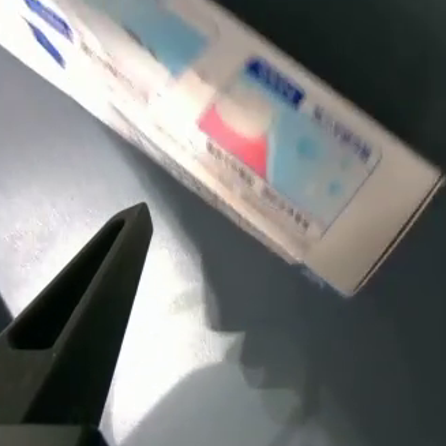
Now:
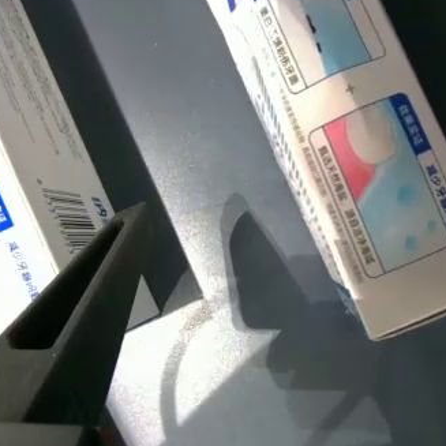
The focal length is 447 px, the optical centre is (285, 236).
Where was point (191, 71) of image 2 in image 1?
[6, 133]
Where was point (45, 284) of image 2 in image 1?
out of view
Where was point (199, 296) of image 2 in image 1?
hidden
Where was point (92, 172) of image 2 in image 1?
out of view
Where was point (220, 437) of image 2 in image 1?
out of view
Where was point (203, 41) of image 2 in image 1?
[17, 100]
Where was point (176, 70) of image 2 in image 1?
out of view
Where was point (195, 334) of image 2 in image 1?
hidden
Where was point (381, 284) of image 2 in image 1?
moved
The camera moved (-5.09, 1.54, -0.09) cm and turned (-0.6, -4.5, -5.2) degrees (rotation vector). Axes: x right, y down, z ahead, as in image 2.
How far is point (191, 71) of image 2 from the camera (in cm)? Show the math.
Match in image 1: (6, 133)
Lens distortion: small
With the camera's turn undone = (6, 133) rotated by (0.6, 4.5, 5.2) degrees = (62, 110)
Shift in x = 62 − 191 = -129 px
Pixels from centre = 62 − 285 = -223 px
Depth = (focal length × move right − pixels from centre × move ahead) ÷ shift = (447 × (-5.09) − (-223) × (-0.09)) ÷ (-129) = (-2275.23 − 20.07) ÷ (-129) = -2295.3 ÷ (-129) = 17.8 cm
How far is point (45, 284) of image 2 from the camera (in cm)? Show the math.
Match in image 1: out of view, so can't triangulate
Depth by eye ≈ 12.1 cm
